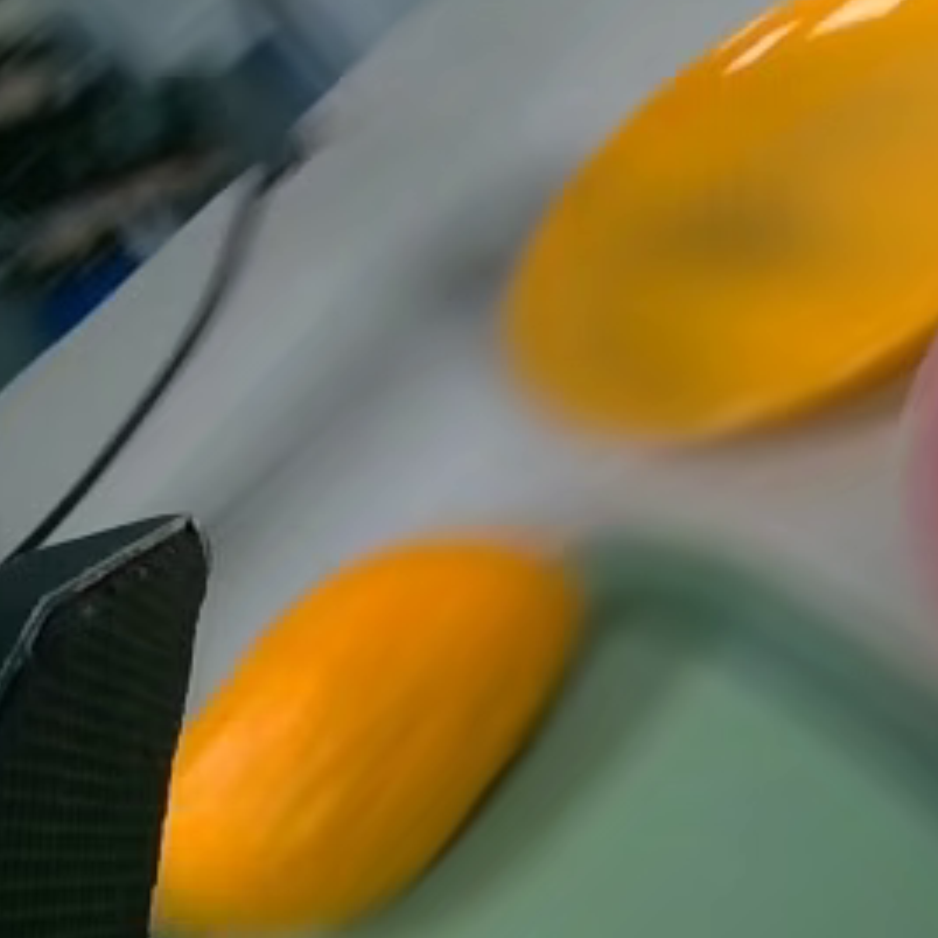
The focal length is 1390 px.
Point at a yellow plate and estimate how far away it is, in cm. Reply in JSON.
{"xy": [869, 92], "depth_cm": 41.9}
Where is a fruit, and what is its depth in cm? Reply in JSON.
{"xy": [348, 747], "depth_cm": 27.7}
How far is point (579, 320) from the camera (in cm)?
41.7
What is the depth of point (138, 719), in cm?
8.5
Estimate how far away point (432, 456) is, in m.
0.437
